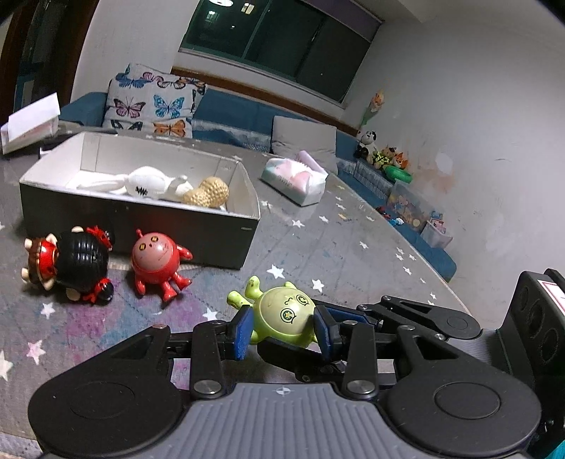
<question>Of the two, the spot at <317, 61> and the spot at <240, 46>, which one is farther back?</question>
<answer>spot at <317, 61></answer>
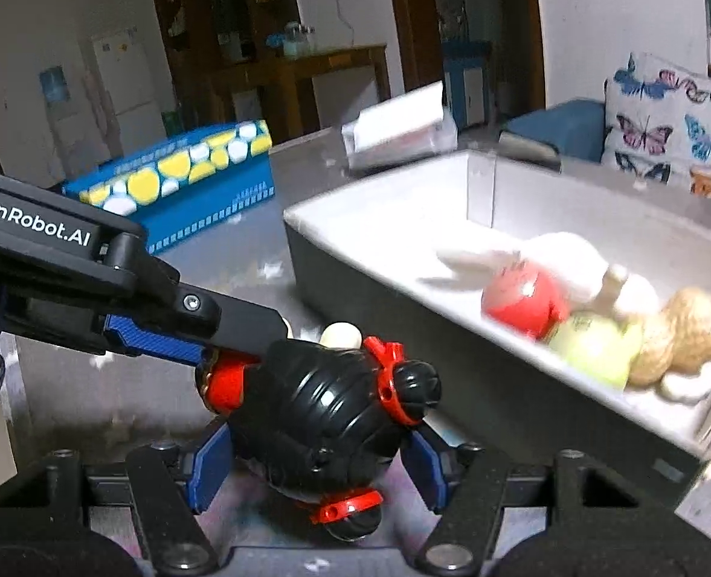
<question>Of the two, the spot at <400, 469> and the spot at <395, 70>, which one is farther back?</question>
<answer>spot at <395, 70></answer>
